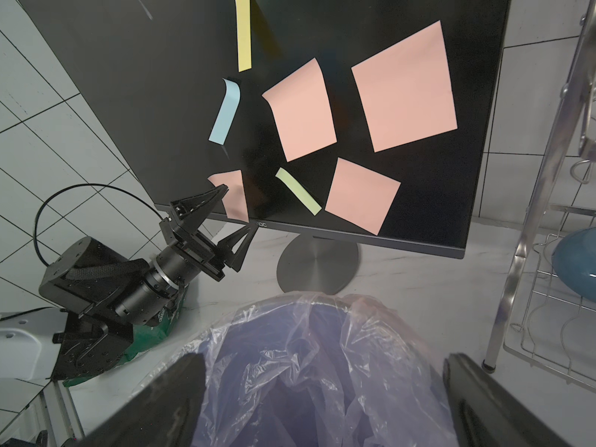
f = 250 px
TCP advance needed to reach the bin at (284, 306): 90 mm.
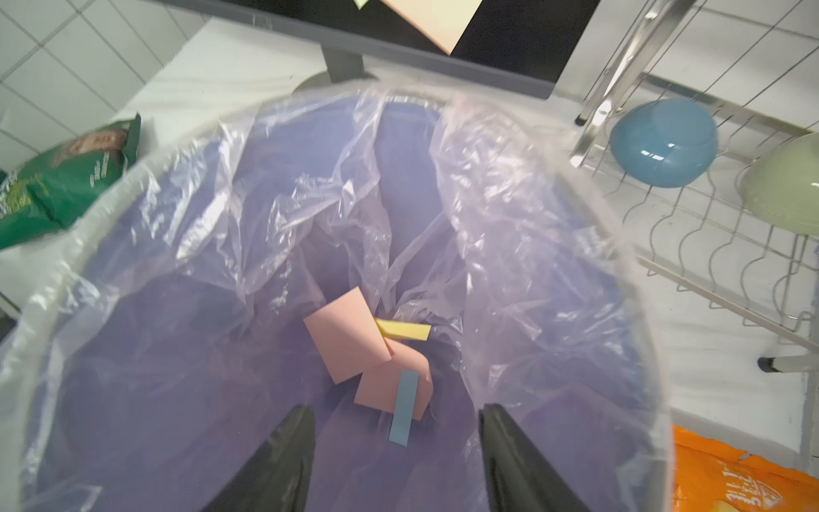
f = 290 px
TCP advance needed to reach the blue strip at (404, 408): 123 mm.
